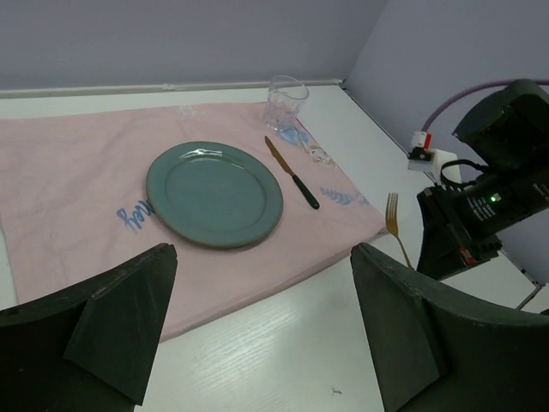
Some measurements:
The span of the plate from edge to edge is 218 mm.
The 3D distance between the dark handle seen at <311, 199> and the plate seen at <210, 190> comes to 184 mm.
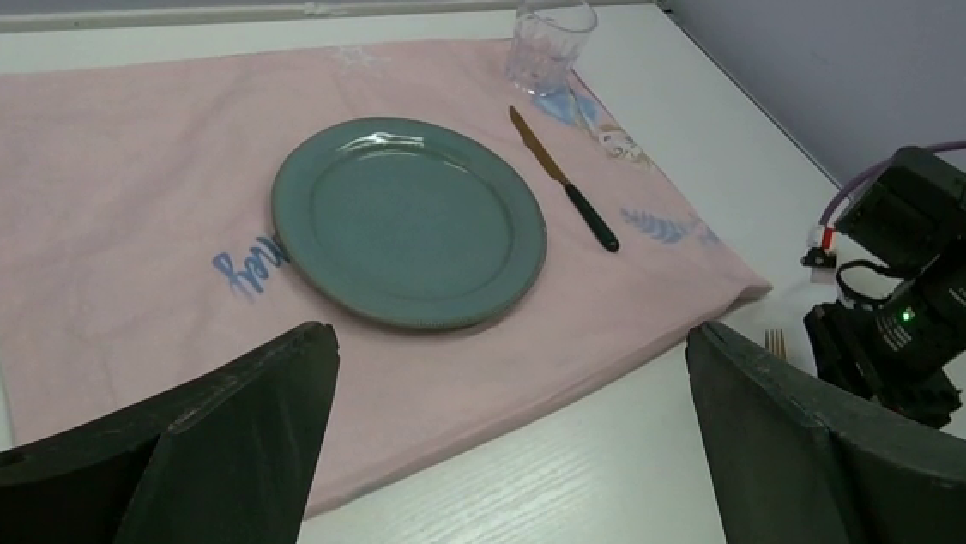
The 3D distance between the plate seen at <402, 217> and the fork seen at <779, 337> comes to 355 mm.
